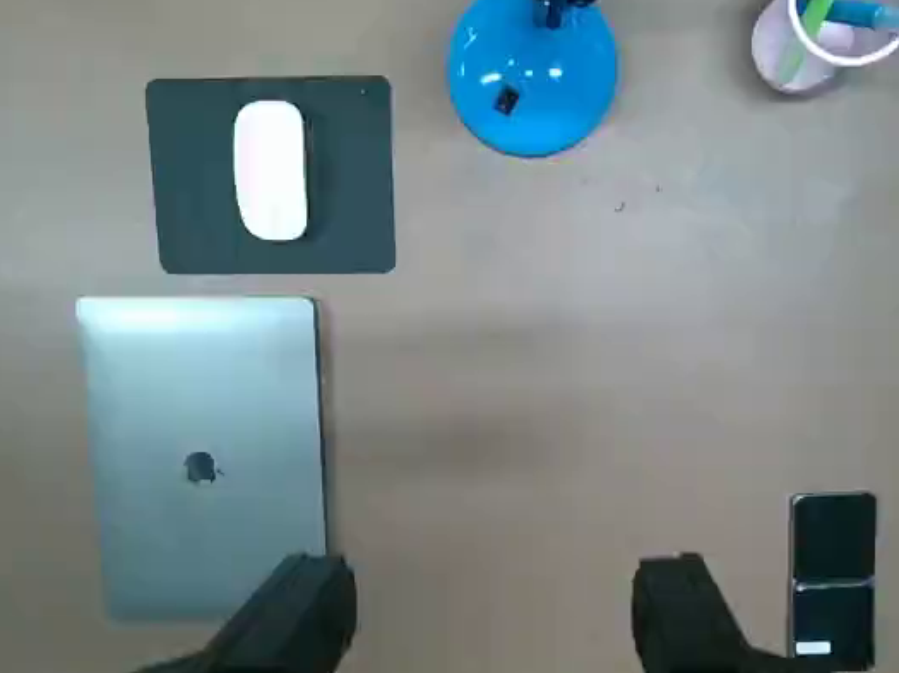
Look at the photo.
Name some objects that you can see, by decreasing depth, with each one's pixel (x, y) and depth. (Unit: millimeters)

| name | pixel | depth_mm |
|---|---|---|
| silver laptop | [204, 413] | 586 |
| black flip phone | [833, 541] | 579 |
| dark gray mouse pad | [201, 230] | 568 |
| white computer mouse | [269, 161] | 535 |

